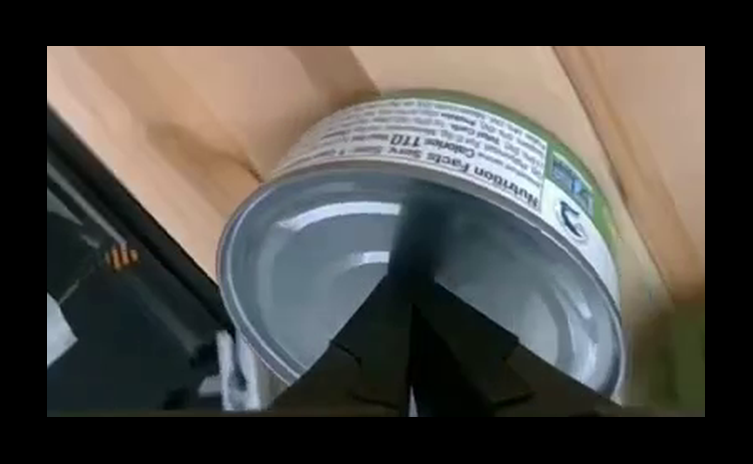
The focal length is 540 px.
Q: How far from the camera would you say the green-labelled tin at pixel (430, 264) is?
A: Approx. 10.2 cm.
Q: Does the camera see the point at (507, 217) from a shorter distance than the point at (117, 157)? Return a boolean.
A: True
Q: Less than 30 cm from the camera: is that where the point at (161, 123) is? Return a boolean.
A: True
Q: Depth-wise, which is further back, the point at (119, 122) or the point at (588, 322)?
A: The point at (119, 122).
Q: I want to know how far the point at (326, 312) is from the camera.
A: Approx. 11.8 cm.
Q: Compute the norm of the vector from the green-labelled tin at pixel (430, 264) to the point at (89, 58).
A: Approx. 9.6 cm.
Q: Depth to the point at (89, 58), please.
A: Approx. 12.8 cm.
